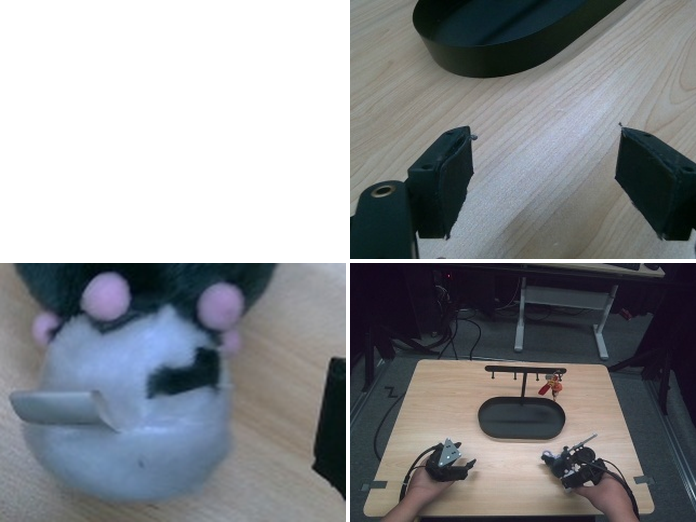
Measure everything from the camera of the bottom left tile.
### 44 millimeters — is the spot at column 96, row 350 closer than that to the camera? Answer in JSON.
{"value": false}

### Could you estimate how far the small plush toy at column 143, row 281 is from the camera in millimeters? Answer in JSON.
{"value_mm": 102}

### Distance from camera to the spot at column 11, row 300: does it exceed 100 millimeters? Answer in JSON.
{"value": true}

### How far away does the spot at column 89, row 326 sit from the point where this was shot in millimeters? Answer in JSON.
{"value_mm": 102}

### Please compare the spot at column 105, row 467 and the spot at column 286, row 341 and say which is nearer to the camera. Answer in JSON.
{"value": "spot at column 105, row 467"}

### How far would I have to move to get from the spot at column 105, row 467 to the small plush toy at column 143, row 281 in a straight line in millimeters? Answer in JSON.
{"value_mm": 42}

### Distance of the spot at column 258, row 389 from camera < 400 millimeters? Answer in JSON.
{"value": true}

